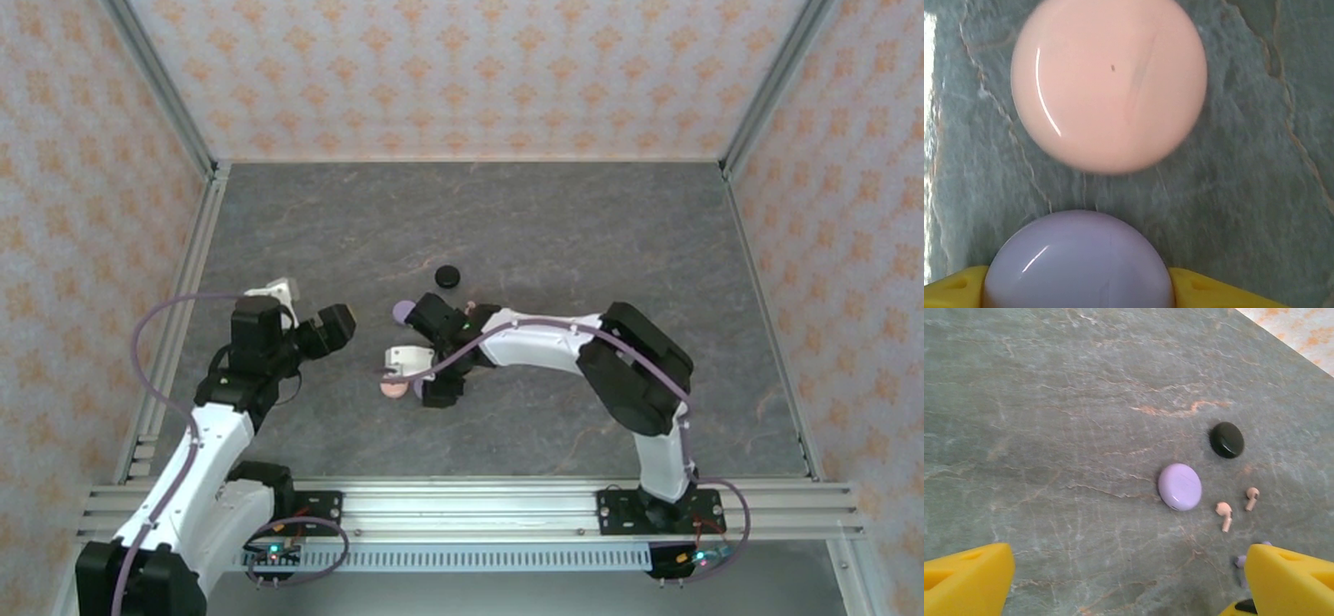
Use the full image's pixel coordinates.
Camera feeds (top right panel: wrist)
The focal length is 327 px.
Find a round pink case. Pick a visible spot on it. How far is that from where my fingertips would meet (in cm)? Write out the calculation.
Where the fingertips would meet: at (1082, 286), depth ≈ 9.3 cm
Round pink case: at (1109, 74), depth ≈ 7.7 cm
Forward = object depth − fingertip depth = 7.7 − 9.3 = -1.6 cm
Right of the fingertips ≈ 0.6 cm
Down from the fingertips ≈ -5.6 cm
Distance = √(forward² + right² + down²) = √((-1.6)² + 0.6² + (-5.6)²) = 5.9 cm
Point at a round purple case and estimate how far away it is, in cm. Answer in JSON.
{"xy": [1078, 271], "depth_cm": 7.6}
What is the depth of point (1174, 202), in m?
0.098
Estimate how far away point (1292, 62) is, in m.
0.097
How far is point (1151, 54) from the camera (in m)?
0.077
